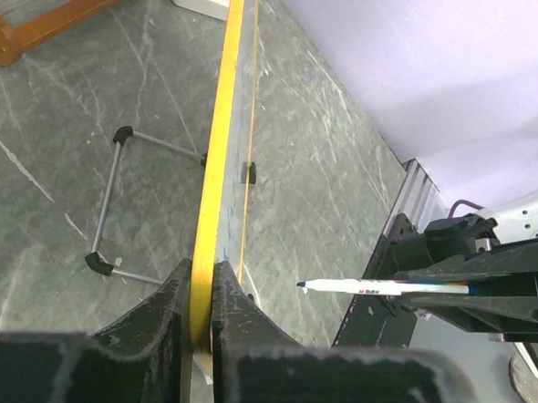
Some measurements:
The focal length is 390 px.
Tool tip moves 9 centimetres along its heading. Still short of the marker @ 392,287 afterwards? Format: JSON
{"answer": false}
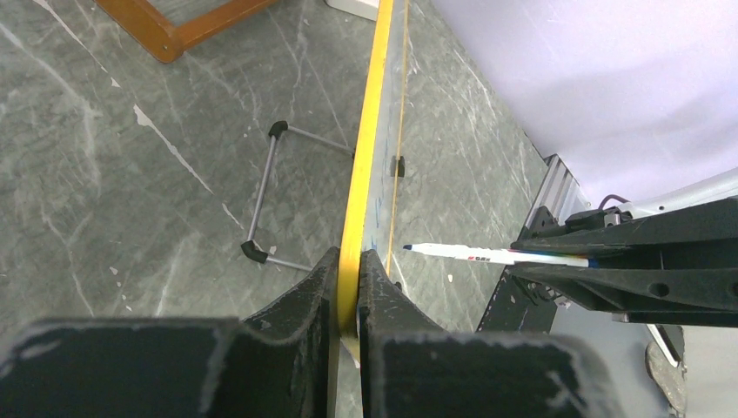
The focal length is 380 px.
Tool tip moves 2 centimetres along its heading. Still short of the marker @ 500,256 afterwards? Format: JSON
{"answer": true}
